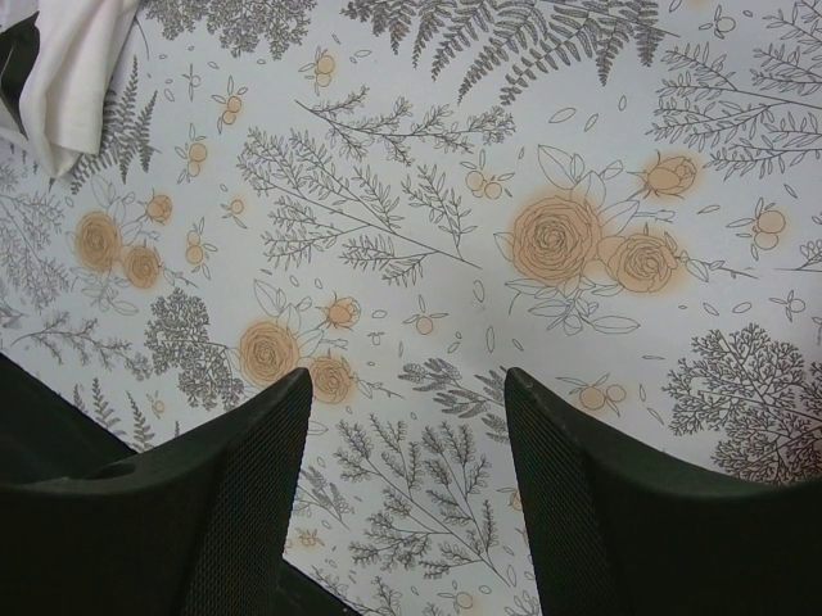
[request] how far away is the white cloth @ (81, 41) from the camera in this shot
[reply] 30cm
